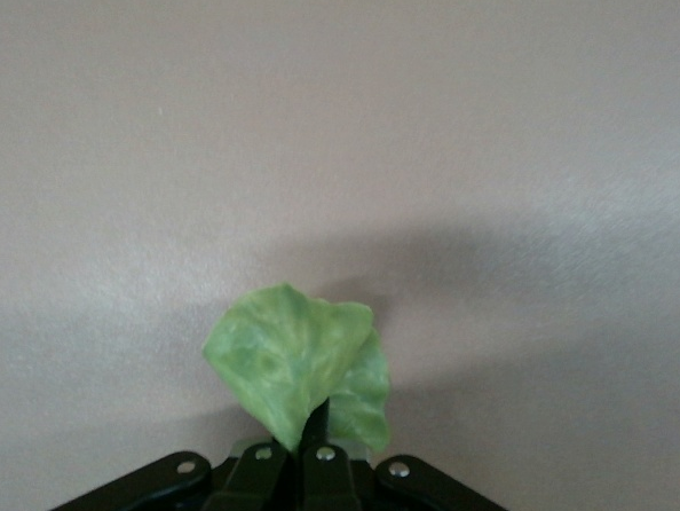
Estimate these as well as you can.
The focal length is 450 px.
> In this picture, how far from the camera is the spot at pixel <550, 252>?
17.0 cm
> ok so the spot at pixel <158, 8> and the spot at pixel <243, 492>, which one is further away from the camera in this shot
the spot at pixel <158, 8>
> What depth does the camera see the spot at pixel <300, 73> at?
17.1 cm
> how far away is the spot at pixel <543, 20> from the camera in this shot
17.4 cm
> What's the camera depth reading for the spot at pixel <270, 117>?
17.0 cm
